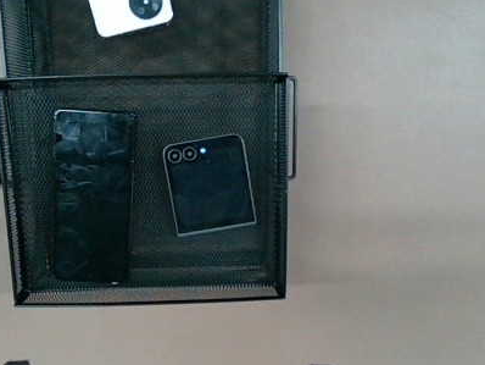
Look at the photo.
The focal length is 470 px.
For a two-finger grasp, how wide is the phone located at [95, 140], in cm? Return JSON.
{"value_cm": 6.7}
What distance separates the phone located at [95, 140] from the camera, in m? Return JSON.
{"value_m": 0.412}
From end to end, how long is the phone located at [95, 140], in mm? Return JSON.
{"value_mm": 152}
